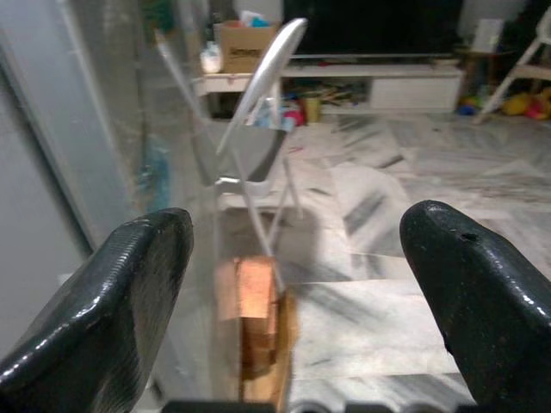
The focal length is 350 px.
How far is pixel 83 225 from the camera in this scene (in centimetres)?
25.4

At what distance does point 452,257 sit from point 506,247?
0.01 m

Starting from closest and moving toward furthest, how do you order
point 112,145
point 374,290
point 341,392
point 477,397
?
point 477,397 < point 112,145 < point 341,392 < point 374,290

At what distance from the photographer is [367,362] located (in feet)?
3.07

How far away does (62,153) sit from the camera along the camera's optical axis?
22.2cm

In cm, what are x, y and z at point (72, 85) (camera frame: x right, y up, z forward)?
(-11.5, 6.8, 19.7)

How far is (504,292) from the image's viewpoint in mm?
63

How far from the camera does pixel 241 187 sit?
36.53 inches

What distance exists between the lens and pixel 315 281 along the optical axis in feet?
3.86

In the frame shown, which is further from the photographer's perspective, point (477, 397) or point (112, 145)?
point (112, 145)

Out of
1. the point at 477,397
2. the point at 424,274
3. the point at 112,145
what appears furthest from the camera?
the point at 112,145

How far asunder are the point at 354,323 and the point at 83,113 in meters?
0.98

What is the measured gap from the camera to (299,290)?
1.15m

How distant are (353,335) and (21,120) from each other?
975 millimetres

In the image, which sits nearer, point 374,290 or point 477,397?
point 477,397

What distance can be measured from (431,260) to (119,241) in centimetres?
7.2

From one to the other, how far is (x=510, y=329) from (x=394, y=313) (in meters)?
1.09

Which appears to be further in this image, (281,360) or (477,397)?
(281,360)

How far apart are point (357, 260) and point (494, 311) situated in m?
1.23

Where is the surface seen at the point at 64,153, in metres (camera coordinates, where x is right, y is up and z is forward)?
(-0.135, 0.033, 0.221)

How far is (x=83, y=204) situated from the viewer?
24.4 centimetres

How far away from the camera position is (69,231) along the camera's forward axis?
0.835ft

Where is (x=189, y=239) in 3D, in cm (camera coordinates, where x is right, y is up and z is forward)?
(-2.5, -1.0, 10.3)
